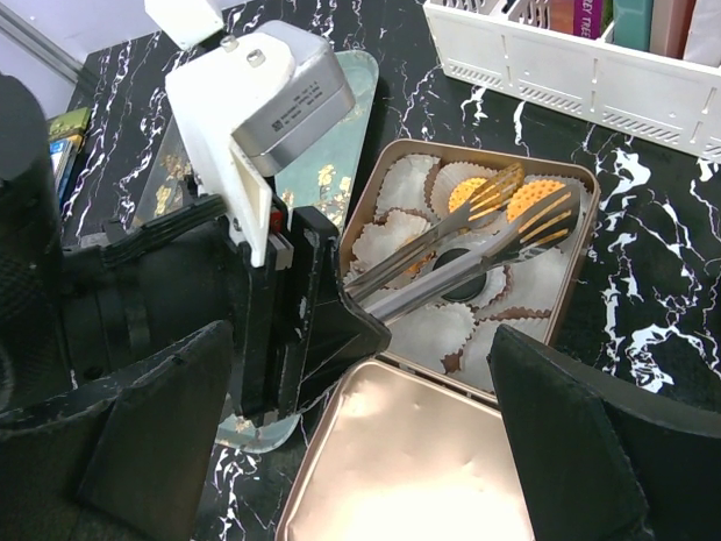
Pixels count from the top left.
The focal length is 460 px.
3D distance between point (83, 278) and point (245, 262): 2 inches.
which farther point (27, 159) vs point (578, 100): Point (578, 100).
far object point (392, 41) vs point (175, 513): Point (392, 41).
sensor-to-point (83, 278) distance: 6 inches.
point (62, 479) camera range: 3 inches.
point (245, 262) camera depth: 6 inches.
